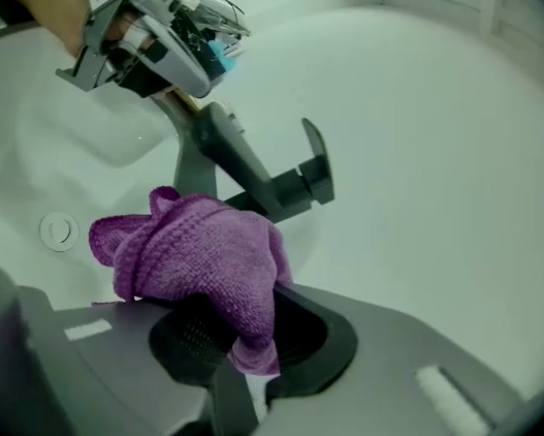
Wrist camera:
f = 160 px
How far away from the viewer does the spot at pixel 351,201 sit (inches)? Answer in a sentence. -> The estimated depth of the spot at pixel 351,201 from the camera is 7.9 in.
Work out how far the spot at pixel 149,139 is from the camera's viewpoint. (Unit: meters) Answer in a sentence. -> The spot at pixel 149,139 lies at roughly 0.199 m from the camera.
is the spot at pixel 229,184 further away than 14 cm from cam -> Yes
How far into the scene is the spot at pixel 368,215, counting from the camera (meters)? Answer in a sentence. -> In camera coordinates, the spot at pixel 368,215 has a depth of 0.186 m.
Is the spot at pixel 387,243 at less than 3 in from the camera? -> No
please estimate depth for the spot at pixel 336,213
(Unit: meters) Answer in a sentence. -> In camera coordinates, the spot at pixel 336,213 has a depth of 0.203 m.
